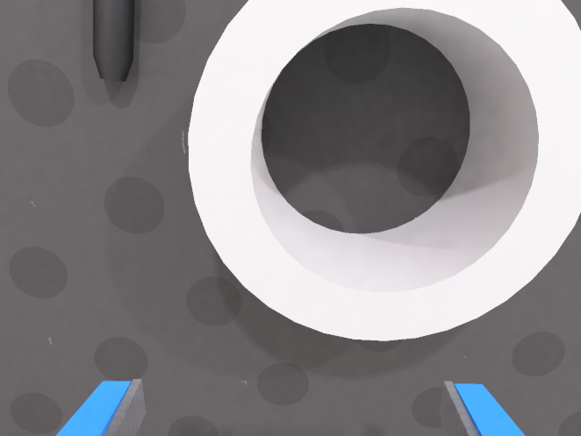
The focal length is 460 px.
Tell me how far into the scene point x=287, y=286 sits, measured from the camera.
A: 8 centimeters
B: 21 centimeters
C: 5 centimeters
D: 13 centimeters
D
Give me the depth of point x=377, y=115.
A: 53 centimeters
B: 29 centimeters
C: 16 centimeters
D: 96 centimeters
C
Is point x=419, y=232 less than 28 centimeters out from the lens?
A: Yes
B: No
A
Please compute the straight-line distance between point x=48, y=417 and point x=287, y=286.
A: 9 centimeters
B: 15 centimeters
B
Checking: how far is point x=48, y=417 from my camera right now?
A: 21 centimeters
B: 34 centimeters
A
